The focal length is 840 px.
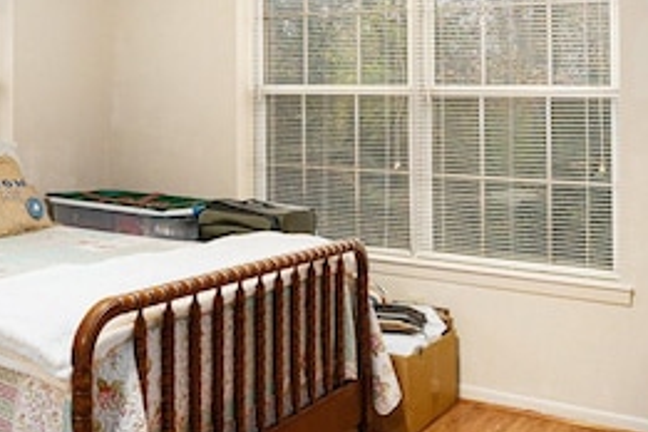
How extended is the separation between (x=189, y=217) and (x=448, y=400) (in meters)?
1.36

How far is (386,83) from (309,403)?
175 centimetres

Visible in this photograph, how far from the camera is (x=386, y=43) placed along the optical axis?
3.93 meters

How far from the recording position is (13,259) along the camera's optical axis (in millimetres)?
2879

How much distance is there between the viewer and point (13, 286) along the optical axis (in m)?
2.15

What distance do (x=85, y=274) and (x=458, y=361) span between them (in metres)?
2.01

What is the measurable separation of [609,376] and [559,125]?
1045mm

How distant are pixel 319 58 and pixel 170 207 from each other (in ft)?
3.45

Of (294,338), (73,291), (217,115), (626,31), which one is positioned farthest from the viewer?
(217,115)

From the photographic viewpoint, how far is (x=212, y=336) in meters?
2.27

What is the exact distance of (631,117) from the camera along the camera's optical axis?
11.2 ft

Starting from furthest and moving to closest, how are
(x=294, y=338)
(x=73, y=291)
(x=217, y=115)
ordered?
(x=217, y=115), (x=294, y=338), (x=73, y=291)

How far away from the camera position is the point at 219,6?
4.18m

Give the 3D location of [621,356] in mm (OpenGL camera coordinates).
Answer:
(1198, -551, -3560)

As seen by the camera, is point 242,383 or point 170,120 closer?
point 242,383

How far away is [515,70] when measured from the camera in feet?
12.1

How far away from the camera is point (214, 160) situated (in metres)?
4.29

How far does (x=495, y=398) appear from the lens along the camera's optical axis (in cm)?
382

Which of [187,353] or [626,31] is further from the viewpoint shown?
[626,31]

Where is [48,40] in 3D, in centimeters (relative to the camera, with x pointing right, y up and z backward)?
(-141, 89, -413)

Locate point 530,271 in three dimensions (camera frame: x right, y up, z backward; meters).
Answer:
(0.88, -0.23, -3.73)

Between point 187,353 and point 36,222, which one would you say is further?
point 36,222

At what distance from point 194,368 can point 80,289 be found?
1.17 ft
